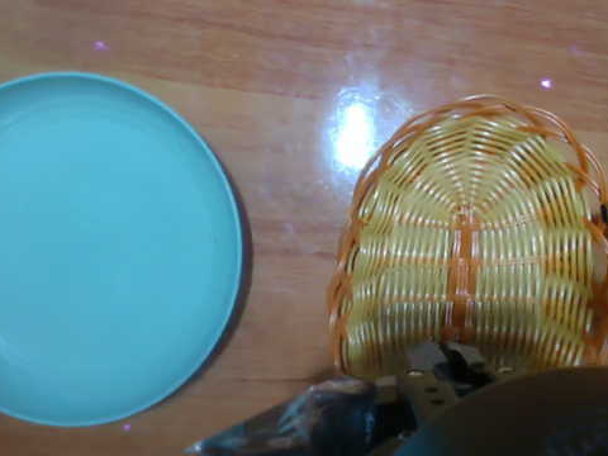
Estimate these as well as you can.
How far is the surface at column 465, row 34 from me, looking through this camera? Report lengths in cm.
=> 33.5 cm
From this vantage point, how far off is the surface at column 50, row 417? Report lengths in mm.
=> 335 mm
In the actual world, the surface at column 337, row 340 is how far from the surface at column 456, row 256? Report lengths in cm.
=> 8.5 cm
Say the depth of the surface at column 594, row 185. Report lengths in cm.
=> 29.2 cm
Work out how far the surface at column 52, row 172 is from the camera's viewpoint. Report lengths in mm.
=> 356 mm
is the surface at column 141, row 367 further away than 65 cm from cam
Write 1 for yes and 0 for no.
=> 0
